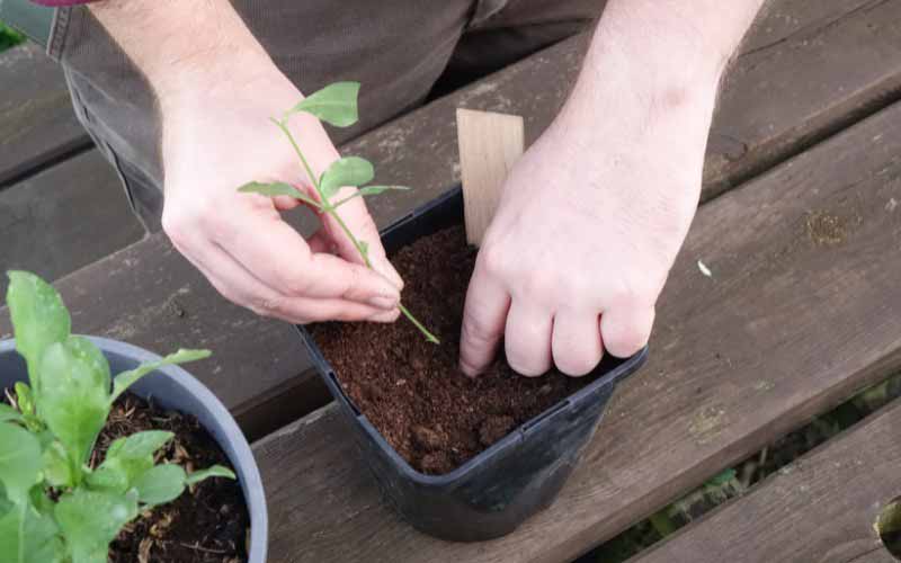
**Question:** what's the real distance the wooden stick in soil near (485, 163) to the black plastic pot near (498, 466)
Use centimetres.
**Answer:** About 13.8 centimetres

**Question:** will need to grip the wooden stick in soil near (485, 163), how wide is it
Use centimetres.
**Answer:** About 2.3 centimetres

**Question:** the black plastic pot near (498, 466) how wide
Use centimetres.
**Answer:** About 12.6 centimetres

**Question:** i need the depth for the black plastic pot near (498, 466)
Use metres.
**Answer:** About 0.551 metres

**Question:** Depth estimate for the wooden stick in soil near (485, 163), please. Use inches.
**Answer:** About 23.6 inches

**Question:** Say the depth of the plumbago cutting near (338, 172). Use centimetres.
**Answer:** About 52.8 centimetres

